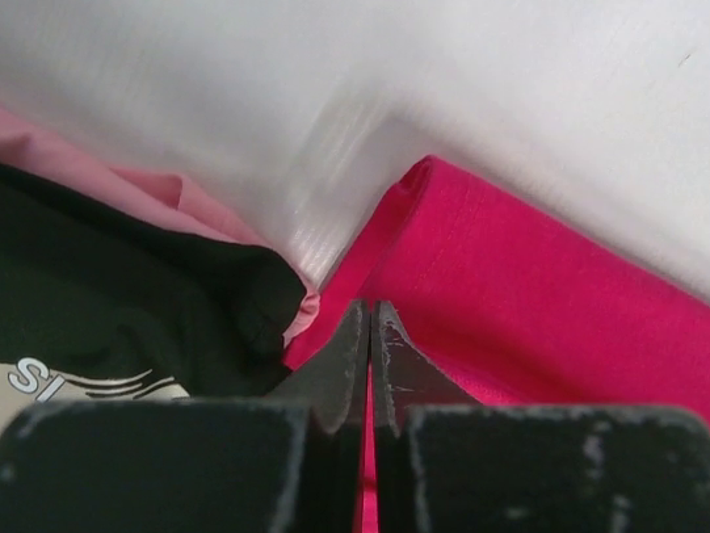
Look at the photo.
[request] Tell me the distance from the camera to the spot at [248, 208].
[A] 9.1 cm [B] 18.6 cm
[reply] B
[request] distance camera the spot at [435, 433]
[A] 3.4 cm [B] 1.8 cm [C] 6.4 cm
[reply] A
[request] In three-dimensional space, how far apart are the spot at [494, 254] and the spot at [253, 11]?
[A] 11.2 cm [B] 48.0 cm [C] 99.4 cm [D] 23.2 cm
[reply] A
